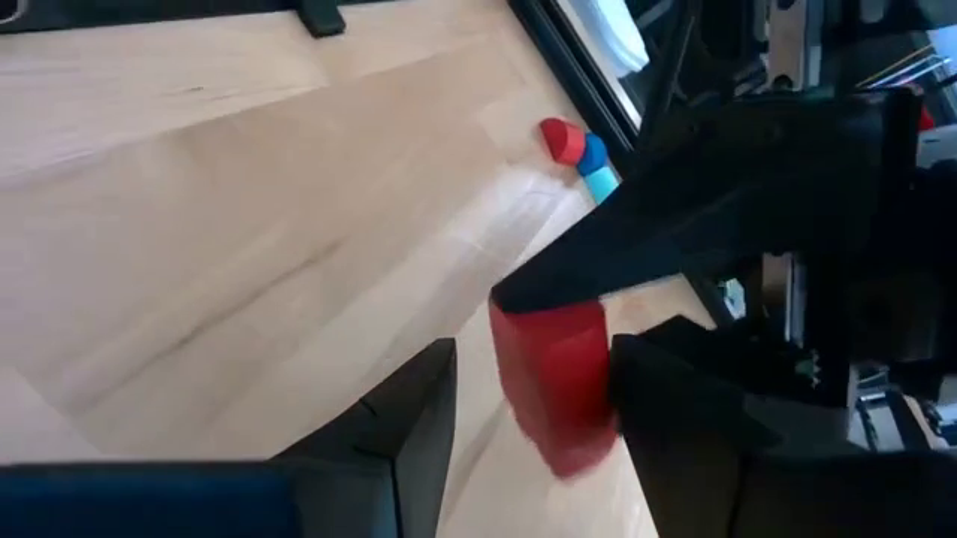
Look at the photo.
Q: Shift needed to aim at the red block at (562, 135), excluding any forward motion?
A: 5.4 cm right and 2.1 cm up to line up with the red block at (562, 135).
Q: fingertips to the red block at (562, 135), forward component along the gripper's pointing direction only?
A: About 31.2 cm along the axis.
